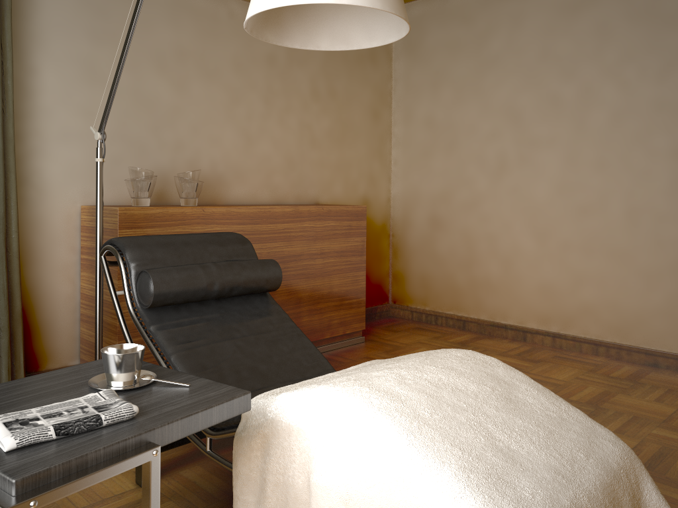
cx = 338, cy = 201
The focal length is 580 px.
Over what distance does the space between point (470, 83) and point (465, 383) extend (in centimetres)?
308

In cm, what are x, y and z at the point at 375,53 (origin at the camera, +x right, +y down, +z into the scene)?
(28, -114, 453)

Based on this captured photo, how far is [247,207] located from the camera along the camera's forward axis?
124 inches

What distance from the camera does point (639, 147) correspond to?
3.40 meters

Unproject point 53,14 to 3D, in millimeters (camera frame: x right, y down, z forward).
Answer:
(-1385, -905, 2835)

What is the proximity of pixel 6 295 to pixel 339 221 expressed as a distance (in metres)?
1.86

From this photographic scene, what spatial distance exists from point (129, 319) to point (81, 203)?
685mm

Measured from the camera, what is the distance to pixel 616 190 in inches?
137

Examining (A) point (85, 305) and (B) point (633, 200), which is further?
(B) point (633, 200)

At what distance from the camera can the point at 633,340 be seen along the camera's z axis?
342 cm

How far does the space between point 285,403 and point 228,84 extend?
2.52 metres

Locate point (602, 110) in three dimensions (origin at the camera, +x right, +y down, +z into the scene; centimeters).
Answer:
(160, -55, 354)

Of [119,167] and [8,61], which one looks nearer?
[8,61]

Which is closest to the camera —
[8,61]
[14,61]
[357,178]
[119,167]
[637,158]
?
[8,61]

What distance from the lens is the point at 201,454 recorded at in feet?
7.06

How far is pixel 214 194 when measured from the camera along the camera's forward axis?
3.50 meters

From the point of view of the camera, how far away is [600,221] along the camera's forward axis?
11.7 feet

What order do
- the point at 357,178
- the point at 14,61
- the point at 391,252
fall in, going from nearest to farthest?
the point at 14,61 < the point at 357,178 < the point at 391,252

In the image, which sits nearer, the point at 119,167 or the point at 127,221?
the point at 127,221

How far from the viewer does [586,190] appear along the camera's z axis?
11.8 ft

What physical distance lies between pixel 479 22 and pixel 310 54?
1.22 meters

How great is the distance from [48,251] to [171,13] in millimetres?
1453

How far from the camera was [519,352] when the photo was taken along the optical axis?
3607 mm
